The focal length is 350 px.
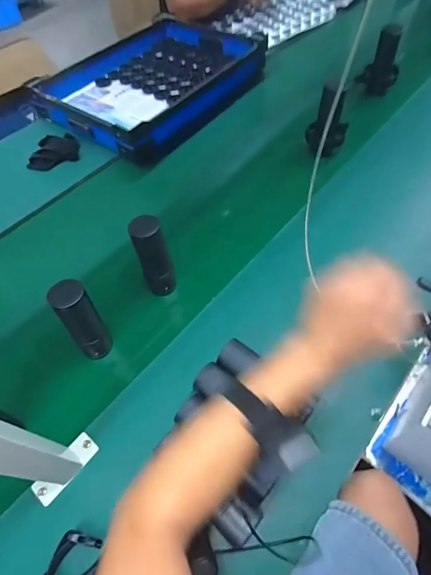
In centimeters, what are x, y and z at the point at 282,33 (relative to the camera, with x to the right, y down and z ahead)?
(24.5, -93.0, 128.6)

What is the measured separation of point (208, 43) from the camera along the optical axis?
4.118 ft

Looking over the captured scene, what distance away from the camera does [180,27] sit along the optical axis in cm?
131.3

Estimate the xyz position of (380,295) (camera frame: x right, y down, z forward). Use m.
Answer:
(0.170, 0.008, 0.363)

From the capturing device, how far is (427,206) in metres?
0.848

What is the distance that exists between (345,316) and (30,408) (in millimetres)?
734

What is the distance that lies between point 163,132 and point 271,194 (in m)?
0.338

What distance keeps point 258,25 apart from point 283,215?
2.971ft

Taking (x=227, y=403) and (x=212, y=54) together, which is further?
(x=212, y=54)

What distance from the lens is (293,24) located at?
1.321m

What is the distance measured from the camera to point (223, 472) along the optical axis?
0.305 m

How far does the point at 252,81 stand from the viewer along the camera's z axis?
115.5 cm

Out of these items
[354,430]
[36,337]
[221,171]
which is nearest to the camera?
[354,430]

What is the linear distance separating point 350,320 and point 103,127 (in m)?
0.819

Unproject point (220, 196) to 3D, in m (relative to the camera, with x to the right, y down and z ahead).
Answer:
(0.015, -0.246, 0.948)

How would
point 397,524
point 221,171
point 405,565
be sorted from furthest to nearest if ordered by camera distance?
point 221,171, point 397,524, point 405,565

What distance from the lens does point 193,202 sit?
964 millimetres

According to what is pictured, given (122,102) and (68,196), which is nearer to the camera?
(68,196)

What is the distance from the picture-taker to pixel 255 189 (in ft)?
3.004

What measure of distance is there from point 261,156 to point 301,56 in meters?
0.795

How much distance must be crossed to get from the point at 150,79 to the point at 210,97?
0.290 m

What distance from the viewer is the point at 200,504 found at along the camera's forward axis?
292mm
